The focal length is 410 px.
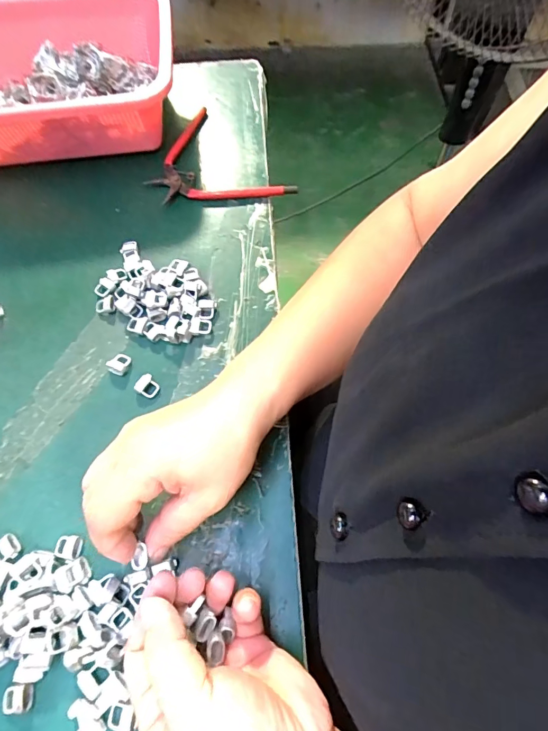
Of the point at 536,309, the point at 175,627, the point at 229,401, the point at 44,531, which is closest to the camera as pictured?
the point at 536,309

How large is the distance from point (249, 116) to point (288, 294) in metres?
0.760

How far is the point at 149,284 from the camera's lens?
0.357 meters

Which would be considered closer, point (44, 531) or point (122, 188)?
point (44, 531)

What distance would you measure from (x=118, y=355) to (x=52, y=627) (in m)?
0.186

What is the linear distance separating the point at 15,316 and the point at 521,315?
0.377m

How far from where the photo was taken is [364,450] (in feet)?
0.613

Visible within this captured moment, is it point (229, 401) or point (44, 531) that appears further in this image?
point (44, 531)

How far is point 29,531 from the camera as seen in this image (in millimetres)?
280

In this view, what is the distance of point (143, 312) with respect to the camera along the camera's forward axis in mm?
353

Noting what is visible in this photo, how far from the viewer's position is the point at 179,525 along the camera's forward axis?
236mm

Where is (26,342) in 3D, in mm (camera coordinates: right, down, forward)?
(-208, -19, 349)

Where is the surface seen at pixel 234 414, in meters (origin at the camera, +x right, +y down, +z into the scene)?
(-0.023, 0.029, 0.241)

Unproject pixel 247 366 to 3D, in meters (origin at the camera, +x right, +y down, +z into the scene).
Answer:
(-0.017, 0.001, 0.264)

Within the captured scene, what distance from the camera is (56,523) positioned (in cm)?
28.1

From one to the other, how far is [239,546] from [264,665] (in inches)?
2.84

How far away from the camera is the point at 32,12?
43.7 centimetres

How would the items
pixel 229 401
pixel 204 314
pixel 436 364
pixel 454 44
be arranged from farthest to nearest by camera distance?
pixel 454 44
pixel 204 314
pixel 229 401
pixel 436 364

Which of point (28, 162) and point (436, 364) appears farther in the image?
point (28, 162)

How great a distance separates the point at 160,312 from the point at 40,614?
8.73 inches

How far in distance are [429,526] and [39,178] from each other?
1.595ft

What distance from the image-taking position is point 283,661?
0.214 m

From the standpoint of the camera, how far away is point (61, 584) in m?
0.258
